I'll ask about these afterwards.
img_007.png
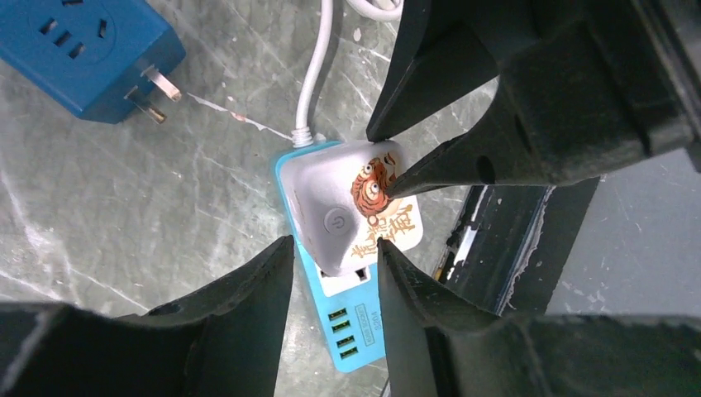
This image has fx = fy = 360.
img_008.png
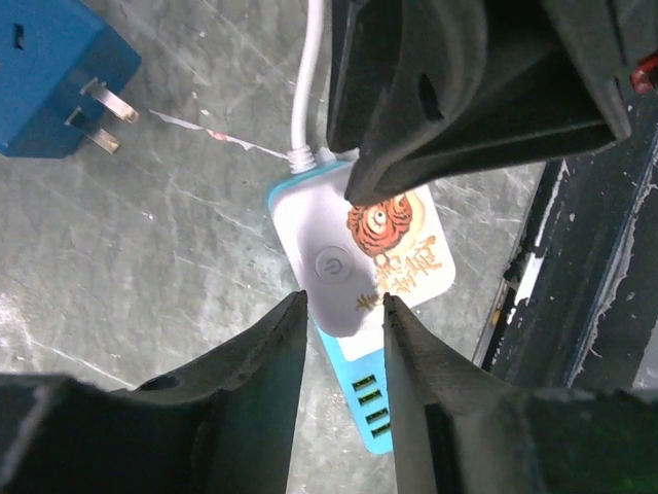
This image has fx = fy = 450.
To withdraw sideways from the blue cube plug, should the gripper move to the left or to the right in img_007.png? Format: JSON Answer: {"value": "right"}
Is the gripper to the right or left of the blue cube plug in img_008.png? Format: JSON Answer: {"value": "right"}
